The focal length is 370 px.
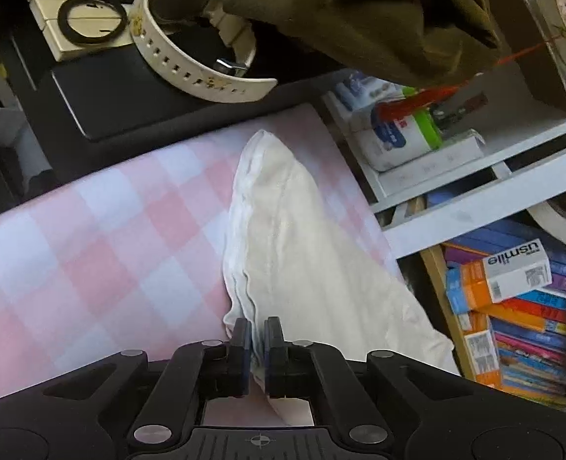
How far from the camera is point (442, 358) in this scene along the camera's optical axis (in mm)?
422

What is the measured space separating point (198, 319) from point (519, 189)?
353 millimetres

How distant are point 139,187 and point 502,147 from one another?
0.43 metres

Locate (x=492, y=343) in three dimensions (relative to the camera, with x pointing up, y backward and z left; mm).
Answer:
(-163, -456, -308)

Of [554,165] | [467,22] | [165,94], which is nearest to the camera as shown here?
[165,94]

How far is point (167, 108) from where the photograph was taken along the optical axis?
6.72 inches

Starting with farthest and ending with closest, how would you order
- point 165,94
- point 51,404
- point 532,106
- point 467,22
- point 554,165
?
point 532,106 → point 554,165 → point 467,22 → point 165,94 → point 51,404

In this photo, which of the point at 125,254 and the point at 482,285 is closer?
the point at 125,254

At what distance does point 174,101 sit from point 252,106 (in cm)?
6.8

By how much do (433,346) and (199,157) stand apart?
0.36m

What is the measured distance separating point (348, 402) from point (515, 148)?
0.43 metres

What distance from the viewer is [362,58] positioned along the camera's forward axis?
19.5cm

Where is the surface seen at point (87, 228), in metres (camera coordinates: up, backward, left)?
(0.001, -0.134, 0.078)

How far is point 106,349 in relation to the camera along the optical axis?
0.401 ft

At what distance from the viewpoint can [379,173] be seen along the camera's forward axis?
0.47 m

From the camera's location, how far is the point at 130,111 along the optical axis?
6.18 inches

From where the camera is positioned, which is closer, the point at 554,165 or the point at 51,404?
the point at 51,404

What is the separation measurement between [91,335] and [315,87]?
282mm

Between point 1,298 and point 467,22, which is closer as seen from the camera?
point 1,298

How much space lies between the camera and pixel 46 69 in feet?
0.44

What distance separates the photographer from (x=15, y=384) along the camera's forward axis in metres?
0.09

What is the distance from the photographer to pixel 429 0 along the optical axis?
20.1 centimetres

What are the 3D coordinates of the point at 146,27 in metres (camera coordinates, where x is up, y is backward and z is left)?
(0.101, -0.154, 0.066)
